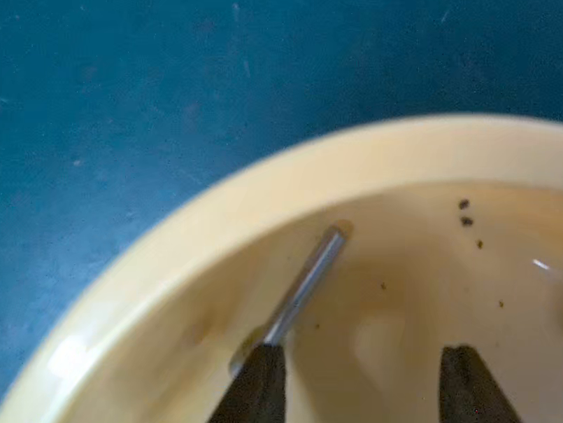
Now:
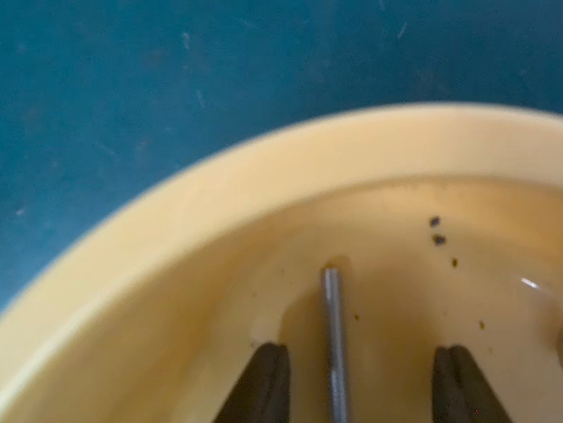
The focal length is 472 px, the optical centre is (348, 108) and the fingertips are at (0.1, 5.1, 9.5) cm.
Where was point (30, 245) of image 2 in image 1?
[84, 194]
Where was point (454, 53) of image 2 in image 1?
[496, 42]
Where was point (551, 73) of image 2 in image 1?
out of view
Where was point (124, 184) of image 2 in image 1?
[173, 145]
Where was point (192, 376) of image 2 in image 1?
[229, 322]
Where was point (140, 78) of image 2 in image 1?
[191, 45]
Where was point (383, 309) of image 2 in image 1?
[408, 283]
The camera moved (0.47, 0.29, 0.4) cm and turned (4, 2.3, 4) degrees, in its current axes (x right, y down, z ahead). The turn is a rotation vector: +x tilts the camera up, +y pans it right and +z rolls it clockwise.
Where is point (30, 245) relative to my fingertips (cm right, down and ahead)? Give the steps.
Same point in image 1: (84, 194)
Lens distortion: small
Corrected for the turn = (84, 194) rotated by (-4, -2.3, -4) degrees = (62, 251)
Shift in x = 62 - 30 = 32 px
Pixels from centre = 62 - 348 = -286 px
Depth = (focal length * move right - pixels from centre * move ahead) / shift = (472 * 0.47 - (-286) * 0.4) / 32 = (221.84 - (-114.4)) / 32 = 336.24 / 32 = 10.5 cm
Right of the camera: about -7.1 cm
Down from the camera: about 2.8 cm
Offset = (right, down, depth) - fingertips = (-7.1, 2.8, 10.5) - (0.1, 5.1, 9.5) = (-7.2, -2.3, 1.0) cm
Between the fingers? no
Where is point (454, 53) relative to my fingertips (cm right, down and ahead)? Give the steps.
Same point in image 1: (496, 42)
Lens distortion: small
Corrected for the turn = (496, 42) rotated by (-4, -2.3, -4) degrees = (471, 67)
Shift in x = 471 - 454 = 17 px
Pixels from centre = 471 - 348 = 123 px
Depth = (focal length * move right - pixels from centre * move ahead) / shift = (472 * 0.47 - 123 * 0.4) / 17 = (221.84 - 49.2) / 17 = 172.64 / 17 = 10.2 cm
Right of the camera = (x - centre x) * depth / focal length = (454 - 348) * 10.2 / 472 = 2.3 cm
Down from the camera = (y - centre y) * depth / focal length = (53 - 108) * 10.2 / 472 = -1.2 cm
Offset = (right, down, depth) - fingertips = (2.3, -1.2, 10.2) - (0.1, 5.1, 9.5) = (2.2, -6.3, 0.7) cm
Between the fingers? no
